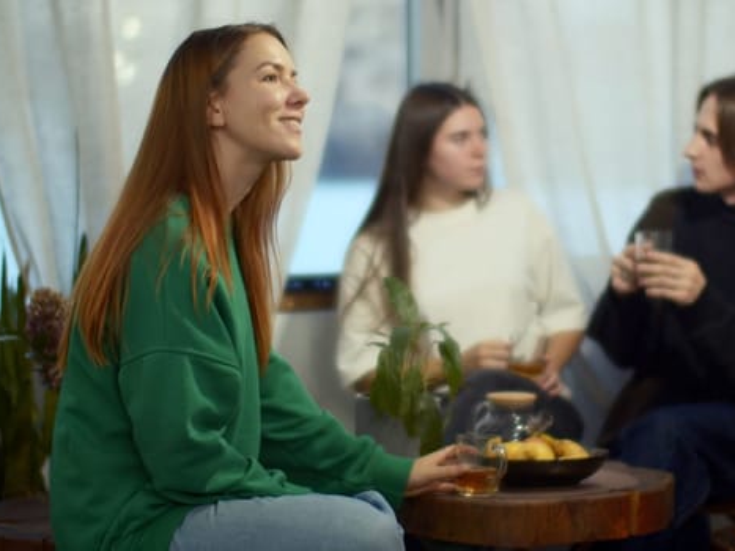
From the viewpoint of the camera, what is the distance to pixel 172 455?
2.04 metres

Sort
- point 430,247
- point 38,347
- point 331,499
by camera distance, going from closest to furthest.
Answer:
1. point 331,499
2. point 38,347
3. point 430,247

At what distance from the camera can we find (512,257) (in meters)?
3.53

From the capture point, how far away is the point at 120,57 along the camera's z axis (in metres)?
3.26

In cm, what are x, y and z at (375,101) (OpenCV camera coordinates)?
(2, -43, 382)

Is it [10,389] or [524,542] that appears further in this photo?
[10,389]

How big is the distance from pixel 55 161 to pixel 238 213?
3.19ft

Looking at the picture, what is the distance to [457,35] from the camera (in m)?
3.86

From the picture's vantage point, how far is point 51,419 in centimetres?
300

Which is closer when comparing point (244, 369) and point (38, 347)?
point (244, 369)

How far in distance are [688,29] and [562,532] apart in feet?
6.17

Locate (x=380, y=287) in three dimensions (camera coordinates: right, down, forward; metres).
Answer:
(0.03, 0.03, 3.41)

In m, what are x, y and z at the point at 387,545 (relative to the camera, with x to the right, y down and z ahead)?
(0.03, 0.37, 2.12)

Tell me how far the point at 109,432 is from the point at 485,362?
4.40 ft

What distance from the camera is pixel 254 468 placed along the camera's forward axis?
2.15 m

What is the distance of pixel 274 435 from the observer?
94.7 inches

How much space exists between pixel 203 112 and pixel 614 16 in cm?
195

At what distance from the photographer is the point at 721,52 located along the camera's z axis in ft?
13.2

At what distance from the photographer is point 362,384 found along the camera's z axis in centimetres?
340

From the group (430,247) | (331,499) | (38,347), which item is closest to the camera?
(331,499)

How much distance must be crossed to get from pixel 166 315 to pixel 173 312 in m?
0.01

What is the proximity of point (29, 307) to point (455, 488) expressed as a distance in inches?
34.4

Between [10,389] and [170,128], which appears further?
[10,389]
